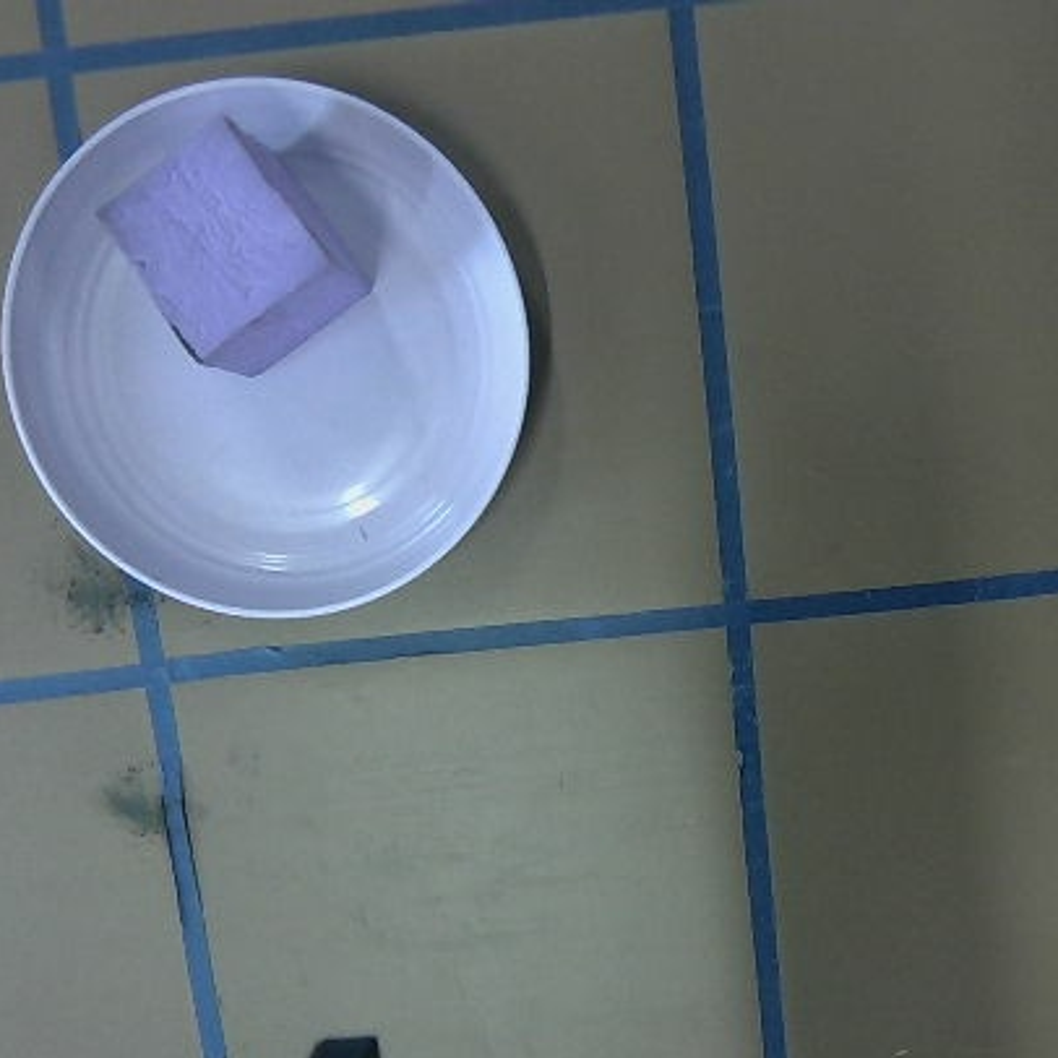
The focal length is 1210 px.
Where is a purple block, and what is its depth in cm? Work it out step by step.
Position in the image: (238, 254)
Edges: (166, 163), (301, 342)
Span in the image = sqrt((301 - 166)**2 + (342 - 163)**2) = 224 px
True span ~ 7.6 cm
Distance from the camera = focal length * true span / span in the image = 1210 * 7.6 / 224 = 41.1 cm
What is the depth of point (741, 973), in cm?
51.5
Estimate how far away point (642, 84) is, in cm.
46.4
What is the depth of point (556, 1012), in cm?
51.8
